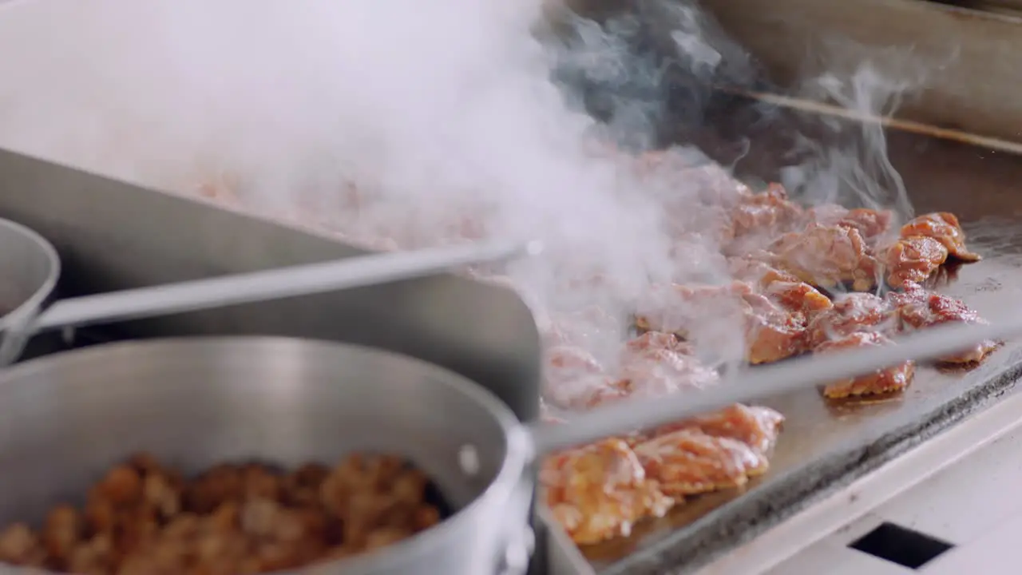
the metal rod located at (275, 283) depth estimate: 0.683 m
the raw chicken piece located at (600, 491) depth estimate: 0.764 m
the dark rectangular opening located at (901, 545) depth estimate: 0.807 m
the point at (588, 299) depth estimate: 0.971 m
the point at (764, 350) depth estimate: 0.925 m
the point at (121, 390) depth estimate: 0.673 m
